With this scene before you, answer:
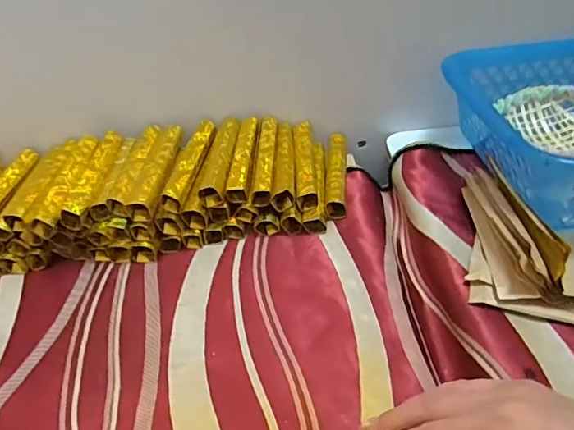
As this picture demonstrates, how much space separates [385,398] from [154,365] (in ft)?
0.535

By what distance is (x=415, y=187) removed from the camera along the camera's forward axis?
1.556ft

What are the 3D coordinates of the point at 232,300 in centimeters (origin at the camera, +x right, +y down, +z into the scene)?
(-4.4, 6.9, 39.4)

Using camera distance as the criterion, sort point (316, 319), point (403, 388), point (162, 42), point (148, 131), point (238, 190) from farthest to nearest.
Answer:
1. point (162, 42)
2. point (148, 131)
3. point (238, 190)
4. point (316, 319)
5. point (403, 388)

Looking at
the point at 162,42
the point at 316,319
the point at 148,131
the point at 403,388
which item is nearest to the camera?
the point at 403,388

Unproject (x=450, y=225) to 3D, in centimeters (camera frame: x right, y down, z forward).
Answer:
(14.1, 0.9, 42.3)

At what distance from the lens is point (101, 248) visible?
44.4cm

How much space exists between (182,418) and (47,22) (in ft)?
1.487

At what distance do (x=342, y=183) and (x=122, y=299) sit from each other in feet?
0.742

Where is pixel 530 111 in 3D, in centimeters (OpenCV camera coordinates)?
(25.4, -10.8, 51.0)

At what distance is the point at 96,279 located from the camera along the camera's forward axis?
0.436 m

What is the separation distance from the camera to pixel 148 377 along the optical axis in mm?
344

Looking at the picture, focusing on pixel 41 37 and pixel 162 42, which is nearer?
pixel 41 37

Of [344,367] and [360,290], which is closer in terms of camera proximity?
[344,367]

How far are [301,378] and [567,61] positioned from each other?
0.427m

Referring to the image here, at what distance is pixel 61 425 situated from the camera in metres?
0.320

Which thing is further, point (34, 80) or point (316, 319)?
point (34, 80)

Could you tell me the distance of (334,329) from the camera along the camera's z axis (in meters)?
0.360

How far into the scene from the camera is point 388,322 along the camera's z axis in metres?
0.358

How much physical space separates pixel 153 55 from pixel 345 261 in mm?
385

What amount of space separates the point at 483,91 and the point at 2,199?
1.615 ft

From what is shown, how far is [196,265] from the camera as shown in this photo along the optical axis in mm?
433

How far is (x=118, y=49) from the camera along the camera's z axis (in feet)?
1.948
